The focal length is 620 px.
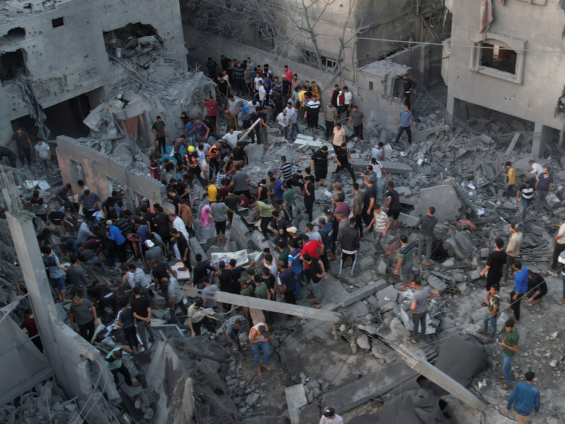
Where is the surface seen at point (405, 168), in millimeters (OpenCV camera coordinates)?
(3263, -1145, 16579)

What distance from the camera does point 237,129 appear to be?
1923 cm

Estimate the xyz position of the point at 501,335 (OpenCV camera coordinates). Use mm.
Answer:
(3674, 2069, 10448)

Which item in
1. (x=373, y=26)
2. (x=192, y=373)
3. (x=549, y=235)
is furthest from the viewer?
(x=373, y=26)

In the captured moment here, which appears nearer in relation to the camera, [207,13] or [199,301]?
[199,301]

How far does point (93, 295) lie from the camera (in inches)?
461

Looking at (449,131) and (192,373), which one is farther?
(449,131)

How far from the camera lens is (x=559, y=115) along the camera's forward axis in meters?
17.2

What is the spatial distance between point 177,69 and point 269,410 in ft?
47.2

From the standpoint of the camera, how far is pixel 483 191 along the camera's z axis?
55.1 ft

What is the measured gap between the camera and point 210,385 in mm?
10401

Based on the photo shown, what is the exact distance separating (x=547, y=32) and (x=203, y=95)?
10.9 meters

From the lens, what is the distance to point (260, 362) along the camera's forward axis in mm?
11210

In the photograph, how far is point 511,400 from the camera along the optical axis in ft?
28.8

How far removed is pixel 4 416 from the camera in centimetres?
1074

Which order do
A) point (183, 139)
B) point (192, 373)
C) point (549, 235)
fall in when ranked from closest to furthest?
point (192, 373) → point (549, 235) → point (183, 139)

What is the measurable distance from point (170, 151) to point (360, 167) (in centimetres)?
620

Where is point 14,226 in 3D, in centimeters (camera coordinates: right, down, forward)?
(-440, 24, 1032)

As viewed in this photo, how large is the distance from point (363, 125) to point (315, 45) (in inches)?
158

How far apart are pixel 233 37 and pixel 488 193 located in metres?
11.9

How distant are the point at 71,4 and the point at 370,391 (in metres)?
14.9

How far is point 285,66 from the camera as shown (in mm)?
22126

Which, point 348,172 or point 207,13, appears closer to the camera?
point 348,172
